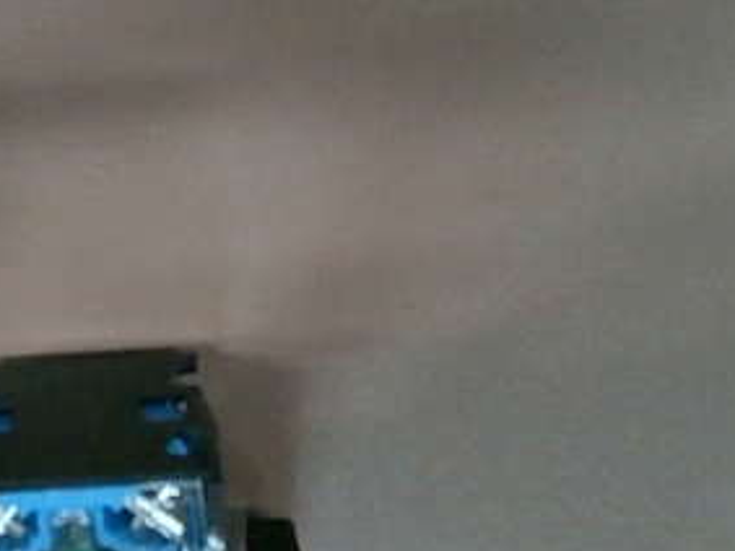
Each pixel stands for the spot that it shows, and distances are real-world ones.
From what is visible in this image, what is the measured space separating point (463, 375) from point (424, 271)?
19 millimetres

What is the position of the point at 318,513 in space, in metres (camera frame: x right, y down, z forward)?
(-0.008, 0.037, 0.162)

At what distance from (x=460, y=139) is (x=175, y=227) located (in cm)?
4.0

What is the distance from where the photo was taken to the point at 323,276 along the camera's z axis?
143 millimetres

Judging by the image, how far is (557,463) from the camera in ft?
0.53

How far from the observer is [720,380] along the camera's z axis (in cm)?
15.9

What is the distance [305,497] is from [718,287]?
0.223 feet

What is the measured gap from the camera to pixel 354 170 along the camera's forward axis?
136 millimetres

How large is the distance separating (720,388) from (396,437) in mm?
48

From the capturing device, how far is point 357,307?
14.6 centimetres

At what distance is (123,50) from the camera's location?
0.12 m

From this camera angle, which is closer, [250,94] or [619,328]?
[250,94]

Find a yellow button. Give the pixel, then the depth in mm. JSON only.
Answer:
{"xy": [79, 463], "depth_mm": 118}

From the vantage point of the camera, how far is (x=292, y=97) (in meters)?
0.13

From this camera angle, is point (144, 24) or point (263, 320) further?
point (263, 320)

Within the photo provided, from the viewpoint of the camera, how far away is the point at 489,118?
0.443 ft

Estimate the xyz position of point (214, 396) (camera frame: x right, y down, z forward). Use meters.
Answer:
(-0.023, 0.018, 0.150)
